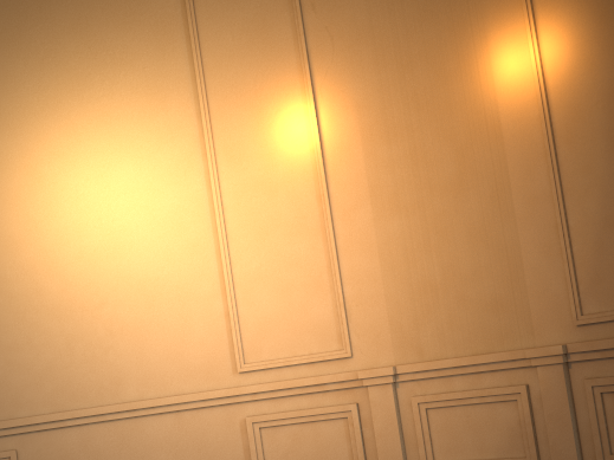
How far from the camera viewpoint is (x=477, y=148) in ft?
18.2

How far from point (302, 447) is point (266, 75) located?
219 centimetres

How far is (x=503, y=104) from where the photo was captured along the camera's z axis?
17.9ft

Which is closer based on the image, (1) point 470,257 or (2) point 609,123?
(2) point 609,123

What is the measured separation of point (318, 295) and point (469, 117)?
131 centimetres

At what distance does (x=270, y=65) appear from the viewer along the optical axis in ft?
20.4

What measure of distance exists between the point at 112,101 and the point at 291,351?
188 cm

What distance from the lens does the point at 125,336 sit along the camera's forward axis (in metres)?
6.24

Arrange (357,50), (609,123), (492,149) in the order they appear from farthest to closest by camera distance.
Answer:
1. (357,50)
2. (492,149)
3. (609,123)

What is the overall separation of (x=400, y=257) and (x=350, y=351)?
61 cm

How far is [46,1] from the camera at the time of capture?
256 inches

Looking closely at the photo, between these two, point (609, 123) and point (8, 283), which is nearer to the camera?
point (609, 123)

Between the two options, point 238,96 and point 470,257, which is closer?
point 470,257

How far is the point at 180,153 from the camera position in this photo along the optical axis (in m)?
6.33

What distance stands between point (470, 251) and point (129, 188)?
2113 millimetres

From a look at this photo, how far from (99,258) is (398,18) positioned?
2.24 metres

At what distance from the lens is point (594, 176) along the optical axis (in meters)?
5.08

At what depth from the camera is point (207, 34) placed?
6.36m

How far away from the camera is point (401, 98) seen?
584cm

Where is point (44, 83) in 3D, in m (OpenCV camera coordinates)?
(-1.61, -0.89, 6.43)

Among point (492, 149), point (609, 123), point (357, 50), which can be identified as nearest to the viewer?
point (609, 123)

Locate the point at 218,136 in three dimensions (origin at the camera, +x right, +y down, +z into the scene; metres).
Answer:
(-0.53, -0.55, 6.29)

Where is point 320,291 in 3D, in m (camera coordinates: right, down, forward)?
(0.07, 0.36, 6.03)
